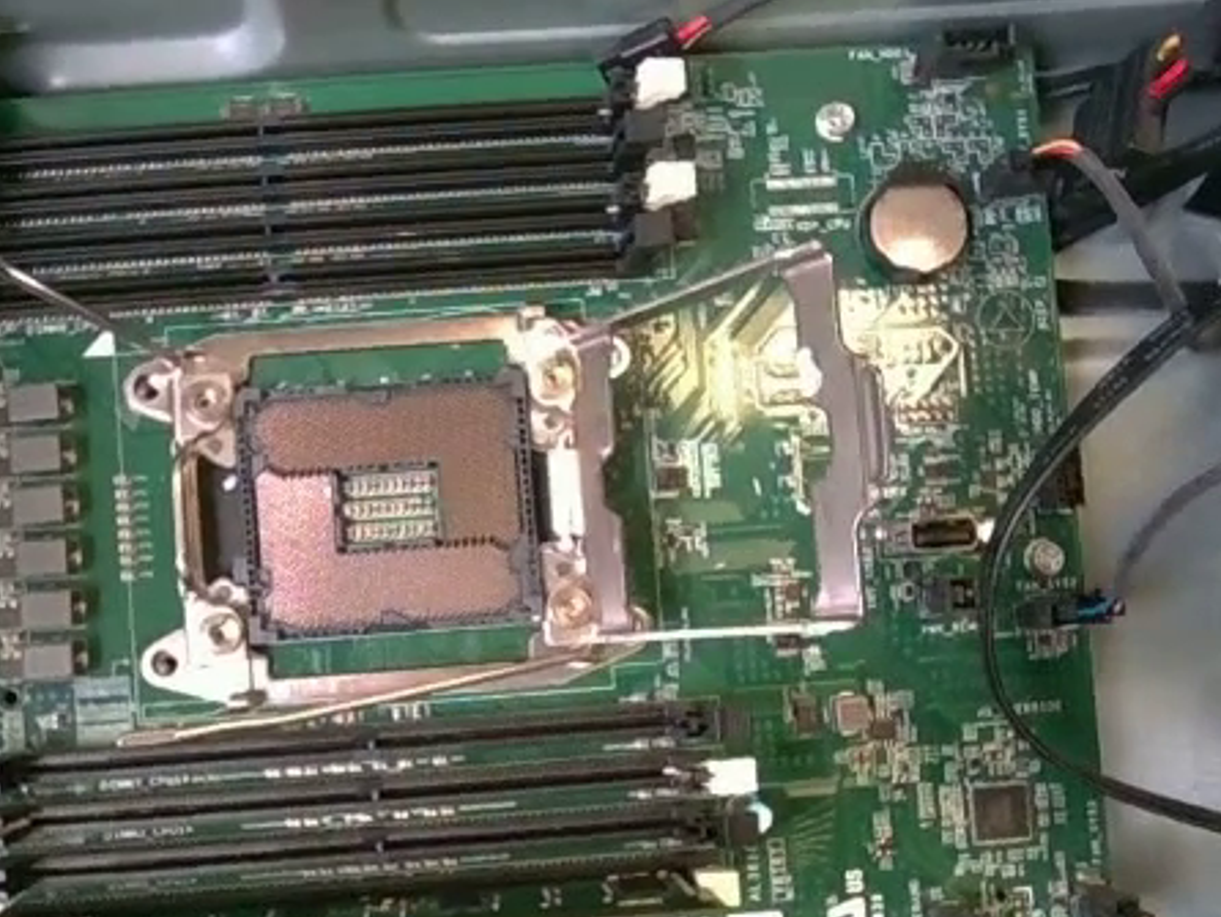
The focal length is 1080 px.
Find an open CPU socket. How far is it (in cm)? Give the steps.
Pixel: (390, 499)
Edges: (176, 524), (605, 490)
Size in the image = √((605 - 176)² + (524 - 490)²) = 430 px
Actual size ≈ 8.5 cm
Distance from the camera = focal length · actual size / size in the image = 1080 · 8.5 / 430 = 21.3 cm
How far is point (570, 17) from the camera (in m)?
0.21
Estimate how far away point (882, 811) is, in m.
0.22
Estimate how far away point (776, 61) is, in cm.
22.6
